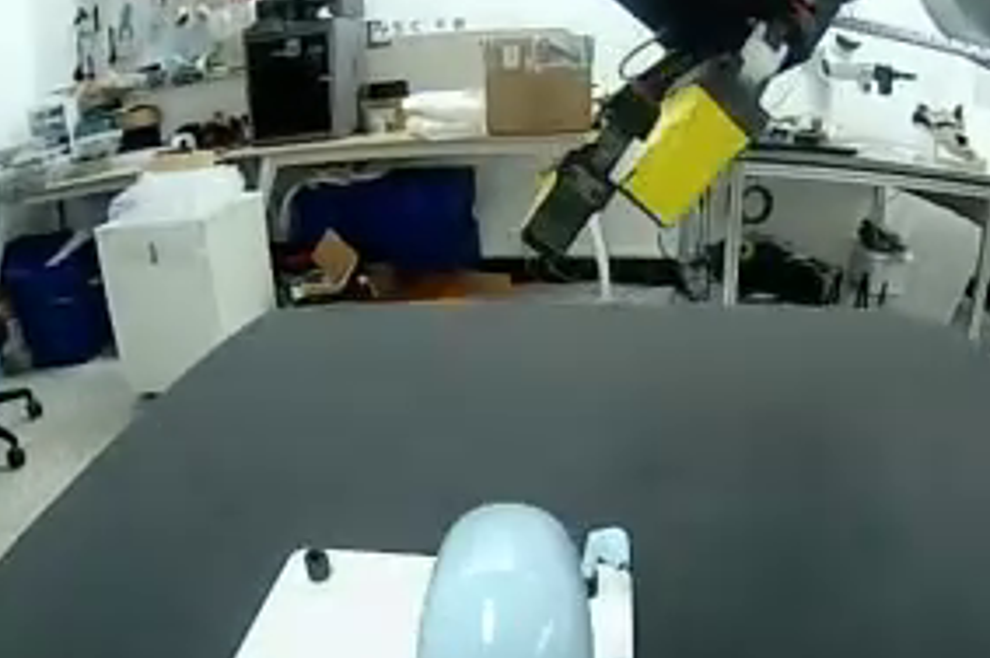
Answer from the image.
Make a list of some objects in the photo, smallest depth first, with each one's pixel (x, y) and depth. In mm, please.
white cabinet: [173, 288], 2055 mm
cardboard box: [533, 82], 2207 mm
blue plastic bin: [61, 309], 2557 mm

